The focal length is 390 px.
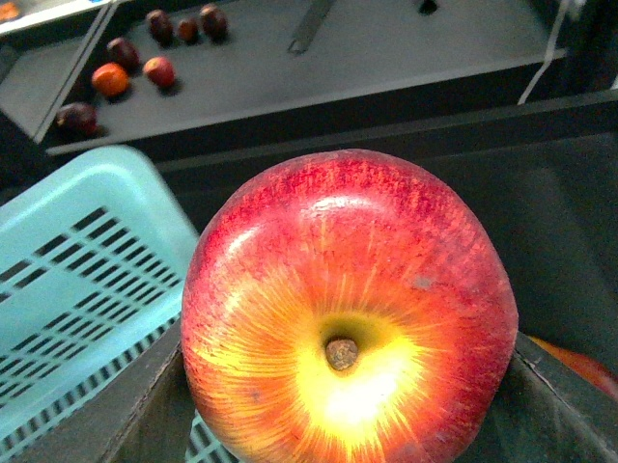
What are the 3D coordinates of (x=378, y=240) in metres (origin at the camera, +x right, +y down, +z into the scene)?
(0.012, 0.001, 0.065)

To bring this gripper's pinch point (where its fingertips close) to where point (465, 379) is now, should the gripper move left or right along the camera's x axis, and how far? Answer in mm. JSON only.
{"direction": "right", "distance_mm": 21}

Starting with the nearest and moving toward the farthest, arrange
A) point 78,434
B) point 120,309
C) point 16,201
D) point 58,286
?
1. point 78,434
2. point 16,201
3. point 58,286
4. point 120,309

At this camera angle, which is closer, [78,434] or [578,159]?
[78,434]

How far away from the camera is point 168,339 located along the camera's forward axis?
0.078 meters

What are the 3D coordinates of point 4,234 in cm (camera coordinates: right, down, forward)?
(-19.8, -0.1, 24.7)

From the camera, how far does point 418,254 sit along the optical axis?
2.57 inches

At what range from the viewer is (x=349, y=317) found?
0.069m

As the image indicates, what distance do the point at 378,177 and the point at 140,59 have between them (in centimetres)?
127.9

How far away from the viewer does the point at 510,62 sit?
0.678 meters

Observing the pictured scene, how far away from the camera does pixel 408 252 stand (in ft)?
0.213

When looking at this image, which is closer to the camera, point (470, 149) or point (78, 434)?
point (78, 434)

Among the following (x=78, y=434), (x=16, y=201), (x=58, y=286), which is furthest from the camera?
(x=58, y=286)

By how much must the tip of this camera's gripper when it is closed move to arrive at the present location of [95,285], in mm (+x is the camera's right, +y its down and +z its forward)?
(-183, 18, 213)

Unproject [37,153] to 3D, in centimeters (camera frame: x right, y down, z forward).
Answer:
(-56.6, -17.2, 79.4)

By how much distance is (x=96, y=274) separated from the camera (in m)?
0.307

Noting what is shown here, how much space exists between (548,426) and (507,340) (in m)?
0.016

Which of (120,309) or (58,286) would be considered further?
(120,309)

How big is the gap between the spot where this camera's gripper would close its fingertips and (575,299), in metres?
0.529

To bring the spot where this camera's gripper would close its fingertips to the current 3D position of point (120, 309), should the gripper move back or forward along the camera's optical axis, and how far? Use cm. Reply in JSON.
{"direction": "forward", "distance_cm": 26.2}

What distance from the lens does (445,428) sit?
71mm

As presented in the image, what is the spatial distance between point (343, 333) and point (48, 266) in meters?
0.285

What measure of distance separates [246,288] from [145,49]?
1.330 m

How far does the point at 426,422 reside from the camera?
7.1 centimetres

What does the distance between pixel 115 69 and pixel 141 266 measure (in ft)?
3.002

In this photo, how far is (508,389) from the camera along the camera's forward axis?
77 mm
